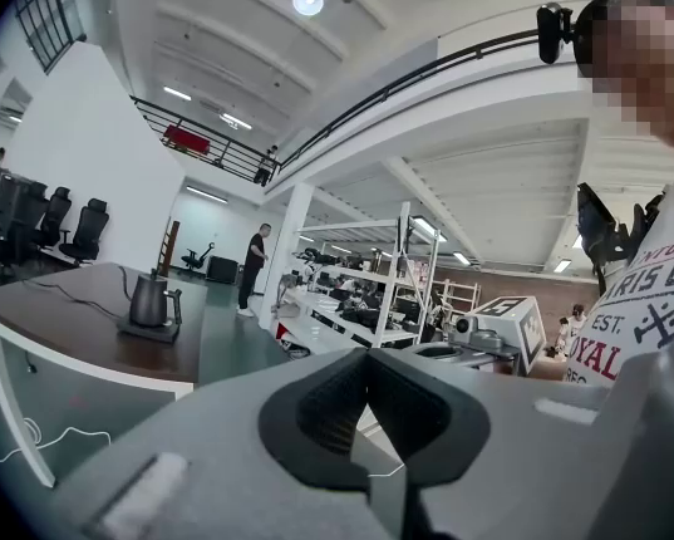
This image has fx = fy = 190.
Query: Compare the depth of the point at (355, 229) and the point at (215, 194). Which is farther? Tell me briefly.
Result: That's the point at (215, 194).
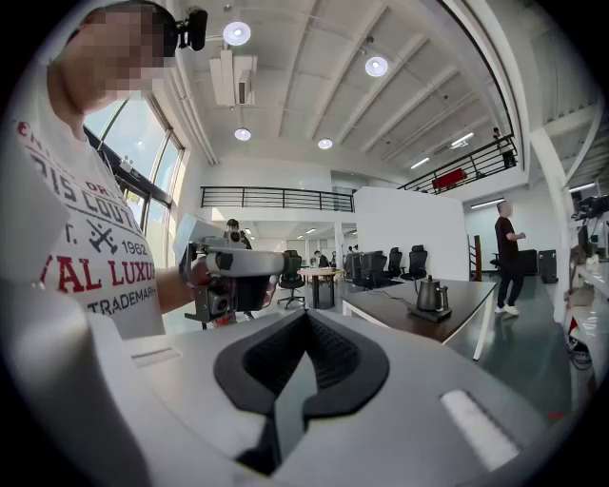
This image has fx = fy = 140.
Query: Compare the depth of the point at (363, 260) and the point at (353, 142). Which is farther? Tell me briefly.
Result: That's the point at (353, 142).
